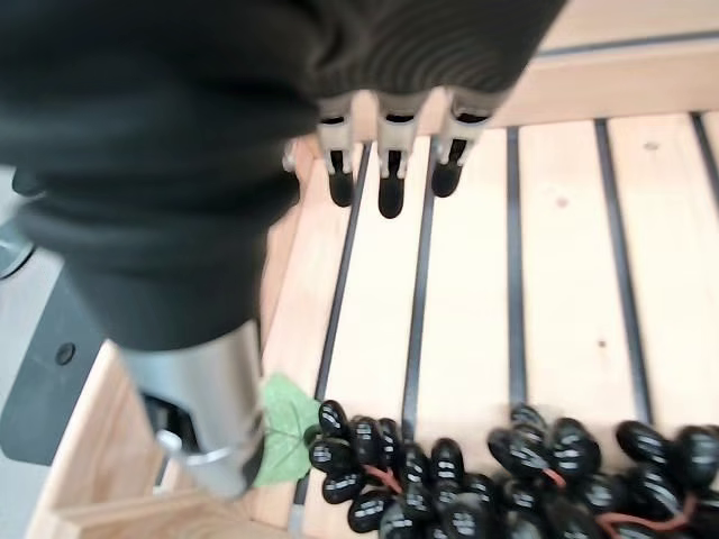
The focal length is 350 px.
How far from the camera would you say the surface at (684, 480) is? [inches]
6.5 in.
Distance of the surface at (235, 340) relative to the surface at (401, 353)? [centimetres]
20.9 cm.
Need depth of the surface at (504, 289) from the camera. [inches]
10.3 in.
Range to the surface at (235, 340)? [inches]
2.8 in.
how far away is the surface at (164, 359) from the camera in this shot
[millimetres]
65 mm.
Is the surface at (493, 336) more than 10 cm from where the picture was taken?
Yes.
